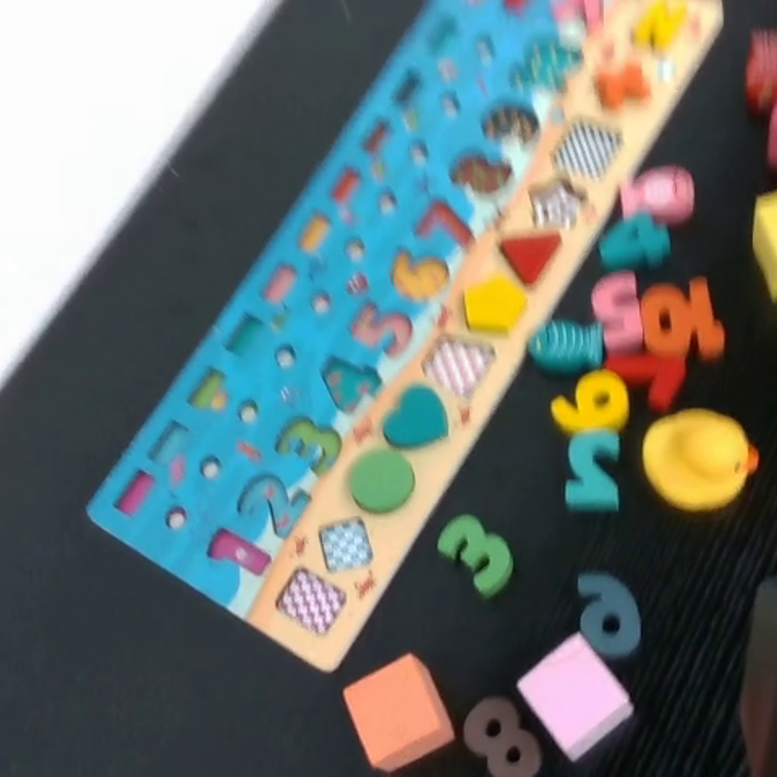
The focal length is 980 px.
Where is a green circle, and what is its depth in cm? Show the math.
Pixel: (381, 481)
Endpoints: (358, 503), (403, 458)
Size in the image = √((403 − 358)² + (503 − 458)²) = 64 px
Actual size ≈ 3.4 cm
Distance = focal length × actual size / size in the image = 980 × 3.4 / 64 = 52.1 cm
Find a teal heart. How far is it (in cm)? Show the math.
Pixel: (418, 424)
Endpoints: (383, 433), (443, 403)
Size in the image = √((443 − 383)² + (433 − 403)²) = 67 px
Actual size ≈ 3.6 cm
Distance = focal length × actual size / size in the image = 980 × 3.6 / 67 = 52.7 cm
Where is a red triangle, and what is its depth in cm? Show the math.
Pixel: (530, 251)
Endpoints: (513, 267), (547, 233)
Size in the image = √((547 − 513)² + (267 − 233)²) = 48 px
Actual size ≈ 2.9 cm
Distance = focal length × actual size / size in the image = 980 × 2.9 / 48 = 59.2 cm
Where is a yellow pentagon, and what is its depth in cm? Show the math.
Pixel: (492, 303)
Endpoints: (463, 303), (525, 303)
Size in the image = 525 − 463 = 62 px
Actual size ≈ 3.5 cm
Distance = focal length × actual size / size in the image = 980 × 3.5 / 62 = 55.3 cm
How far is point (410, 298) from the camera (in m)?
0.58
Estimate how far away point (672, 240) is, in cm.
55.5
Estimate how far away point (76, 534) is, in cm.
56.3
